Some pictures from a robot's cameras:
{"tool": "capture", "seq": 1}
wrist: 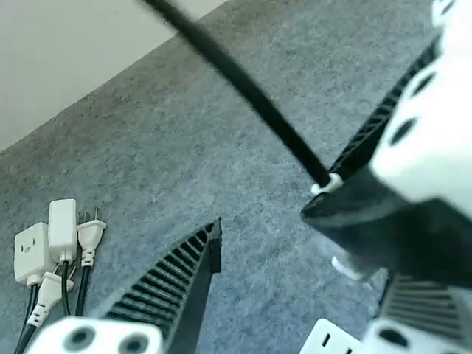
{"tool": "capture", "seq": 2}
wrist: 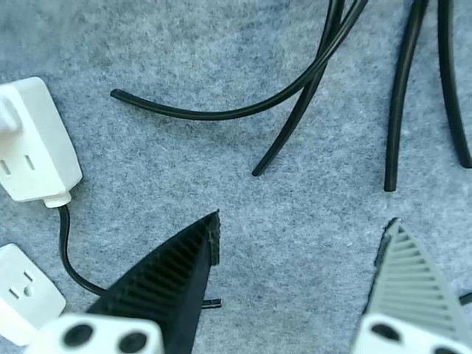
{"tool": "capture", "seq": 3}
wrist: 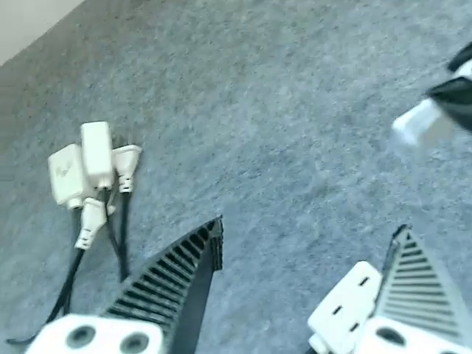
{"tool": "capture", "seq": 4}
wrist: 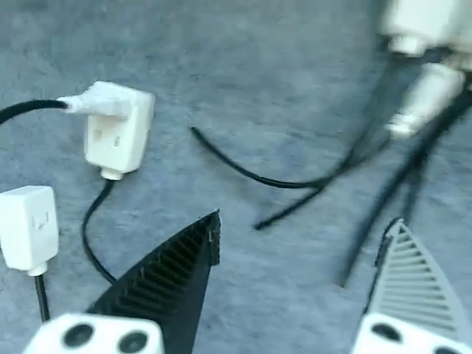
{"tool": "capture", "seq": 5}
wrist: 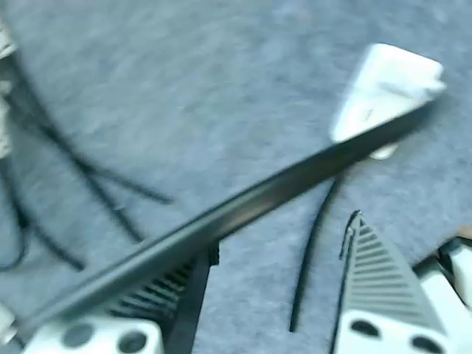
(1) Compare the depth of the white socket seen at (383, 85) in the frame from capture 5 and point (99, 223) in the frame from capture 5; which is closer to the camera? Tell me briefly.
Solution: Going with the white socket seen at (383, 85) in the frame from capture 5.
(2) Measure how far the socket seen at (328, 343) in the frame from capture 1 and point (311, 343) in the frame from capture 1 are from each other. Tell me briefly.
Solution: Approximately 1.0 centimeters.
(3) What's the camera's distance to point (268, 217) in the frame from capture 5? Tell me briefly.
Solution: It's 20.6 centimeters away.
